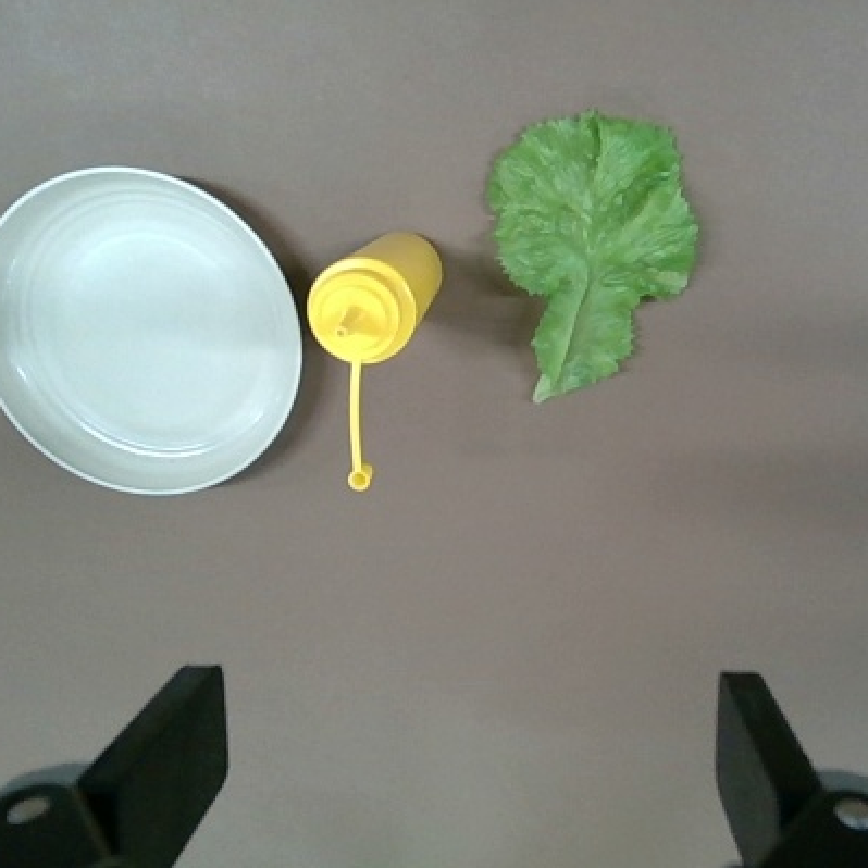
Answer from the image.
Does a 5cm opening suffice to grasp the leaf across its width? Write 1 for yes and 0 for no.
0
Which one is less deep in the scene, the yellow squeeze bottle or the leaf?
the yellow squeeze bottle
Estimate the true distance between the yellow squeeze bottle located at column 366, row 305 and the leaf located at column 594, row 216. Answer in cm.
~17.1cm
